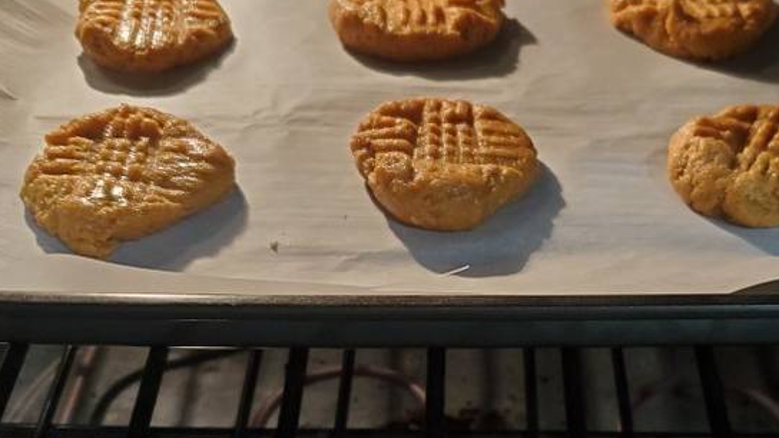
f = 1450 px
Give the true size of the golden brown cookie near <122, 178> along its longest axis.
63 mm
